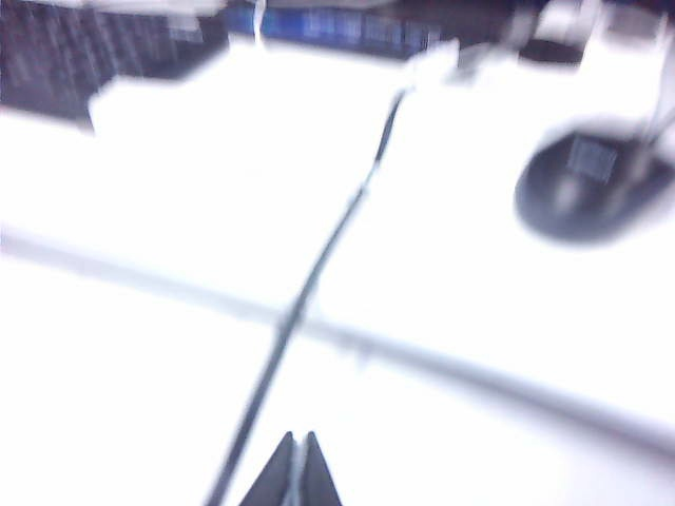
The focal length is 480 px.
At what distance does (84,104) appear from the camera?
0.296m

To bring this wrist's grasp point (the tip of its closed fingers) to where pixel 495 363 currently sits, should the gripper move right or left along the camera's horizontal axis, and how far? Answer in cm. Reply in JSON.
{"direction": "right", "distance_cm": 6.7}

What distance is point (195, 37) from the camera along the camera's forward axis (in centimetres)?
38.6

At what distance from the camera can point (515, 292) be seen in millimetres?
211

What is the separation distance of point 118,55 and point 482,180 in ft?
0.885

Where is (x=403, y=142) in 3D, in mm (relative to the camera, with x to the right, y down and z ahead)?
(38, -68, 302)

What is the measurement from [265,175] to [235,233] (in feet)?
0.169

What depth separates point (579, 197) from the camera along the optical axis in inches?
8.64

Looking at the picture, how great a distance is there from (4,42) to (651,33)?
0.471 meters

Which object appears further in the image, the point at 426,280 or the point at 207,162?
the point at 207,162

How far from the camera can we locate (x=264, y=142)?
0.972 ft

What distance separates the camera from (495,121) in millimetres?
325

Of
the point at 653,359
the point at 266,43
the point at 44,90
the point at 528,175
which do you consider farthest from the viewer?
the point at 266,43

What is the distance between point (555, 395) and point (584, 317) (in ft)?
0.132

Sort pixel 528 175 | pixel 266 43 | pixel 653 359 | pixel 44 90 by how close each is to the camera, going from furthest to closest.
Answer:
pixel 266 43, pixel 44 90, pixel 528 175, pixel 653 359

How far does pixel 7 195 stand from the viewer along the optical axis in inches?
9.85

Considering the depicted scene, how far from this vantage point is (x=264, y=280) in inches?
8.39

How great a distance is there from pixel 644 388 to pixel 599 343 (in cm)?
2.2

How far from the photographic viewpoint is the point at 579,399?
177 millimetres

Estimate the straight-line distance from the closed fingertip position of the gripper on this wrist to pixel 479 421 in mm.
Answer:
115

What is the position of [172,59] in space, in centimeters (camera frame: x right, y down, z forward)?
(-12.8, -14.3, 36.0)

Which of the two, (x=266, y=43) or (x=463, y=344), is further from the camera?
(x=266, y=43)

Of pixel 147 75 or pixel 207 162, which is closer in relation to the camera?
pixel 207 162

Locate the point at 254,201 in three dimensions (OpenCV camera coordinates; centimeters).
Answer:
(-4.7, -2.6, 25.3)

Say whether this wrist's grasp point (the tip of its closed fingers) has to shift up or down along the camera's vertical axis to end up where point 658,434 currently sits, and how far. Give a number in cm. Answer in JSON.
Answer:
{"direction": "down", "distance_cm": 3.0}

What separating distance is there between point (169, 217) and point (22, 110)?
151 mm

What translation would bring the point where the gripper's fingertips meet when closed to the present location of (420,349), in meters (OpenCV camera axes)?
(0.040, 0.003, 0.099)
